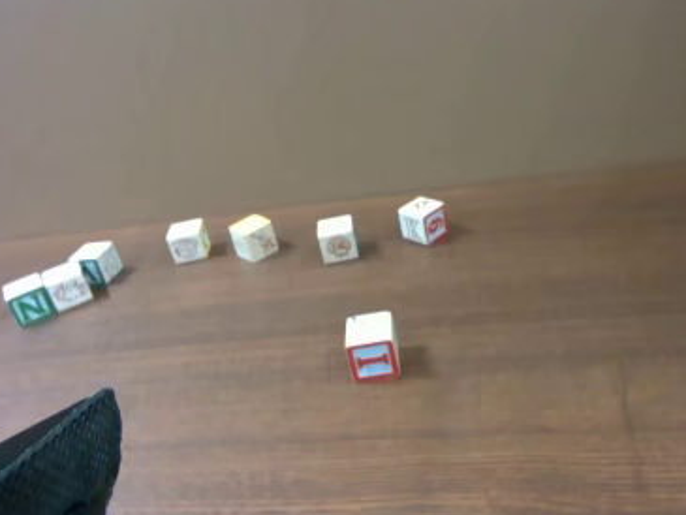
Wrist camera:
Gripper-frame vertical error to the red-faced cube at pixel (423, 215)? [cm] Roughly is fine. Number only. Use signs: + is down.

15

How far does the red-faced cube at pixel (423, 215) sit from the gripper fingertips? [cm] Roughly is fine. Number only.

42

